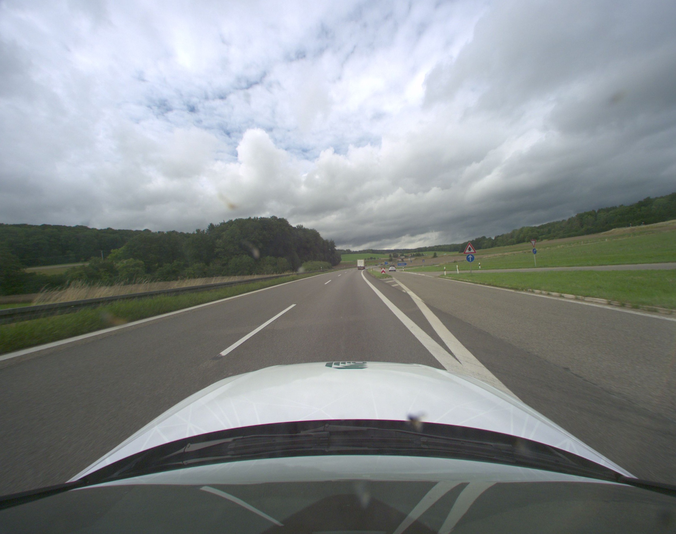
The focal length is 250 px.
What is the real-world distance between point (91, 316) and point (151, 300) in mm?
2056

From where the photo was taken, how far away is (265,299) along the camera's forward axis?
39.4 ft

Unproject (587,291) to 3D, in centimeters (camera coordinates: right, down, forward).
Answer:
(942, 99, 972)

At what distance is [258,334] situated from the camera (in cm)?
584

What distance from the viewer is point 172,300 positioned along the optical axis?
9.46 meters

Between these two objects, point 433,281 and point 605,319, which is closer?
point 605,319

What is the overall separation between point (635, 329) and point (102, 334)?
1198 centimetres

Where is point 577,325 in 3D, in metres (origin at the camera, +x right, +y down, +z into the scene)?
(5.56, 1.39, 5.98)

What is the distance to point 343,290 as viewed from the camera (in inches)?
642

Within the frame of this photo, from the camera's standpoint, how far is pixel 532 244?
3130cm

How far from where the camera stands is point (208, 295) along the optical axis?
38.8ft

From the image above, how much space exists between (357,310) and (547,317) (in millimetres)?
5370

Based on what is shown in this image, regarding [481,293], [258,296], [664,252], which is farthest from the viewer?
[664,252]

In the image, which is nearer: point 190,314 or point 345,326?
point 345,326

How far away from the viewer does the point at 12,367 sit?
4032 mm

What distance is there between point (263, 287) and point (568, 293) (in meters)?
17.3

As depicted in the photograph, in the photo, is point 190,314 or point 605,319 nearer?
point 605,319

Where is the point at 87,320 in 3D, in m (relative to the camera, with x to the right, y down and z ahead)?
(-6.33, 1.33, 6.26)

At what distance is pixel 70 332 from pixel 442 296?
12558 mm

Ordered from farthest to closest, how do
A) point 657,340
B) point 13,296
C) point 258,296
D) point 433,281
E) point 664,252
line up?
point 13,296, point 664,252, point 433,281, point 258,296, point 657,340

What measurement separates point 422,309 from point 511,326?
2924 mm

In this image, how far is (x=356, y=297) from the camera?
1229 centimetres

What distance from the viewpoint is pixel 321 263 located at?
64.7 meters
